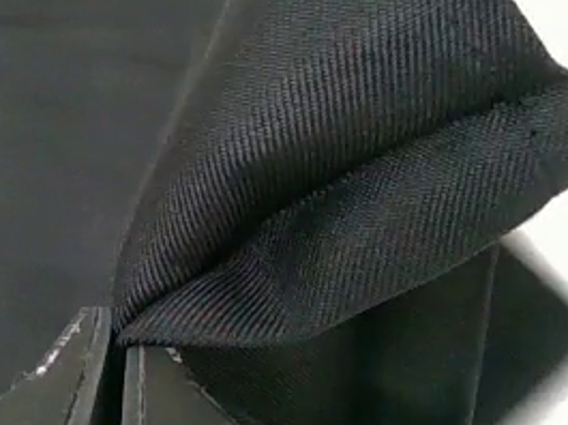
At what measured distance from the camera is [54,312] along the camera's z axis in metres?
0.31

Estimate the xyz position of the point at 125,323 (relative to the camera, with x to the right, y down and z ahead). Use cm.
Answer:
(-2.4, 1.7, 12.6)

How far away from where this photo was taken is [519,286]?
274 millimetres

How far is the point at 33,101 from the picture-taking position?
30.7 cm

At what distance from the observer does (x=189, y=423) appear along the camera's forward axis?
0.09m

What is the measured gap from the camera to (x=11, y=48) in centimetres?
30.8

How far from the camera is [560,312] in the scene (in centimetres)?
27.4

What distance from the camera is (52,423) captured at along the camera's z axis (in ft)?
0.29

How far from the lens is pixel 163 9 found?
0.29 metres

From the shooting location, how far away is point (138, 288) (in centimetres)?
12.4
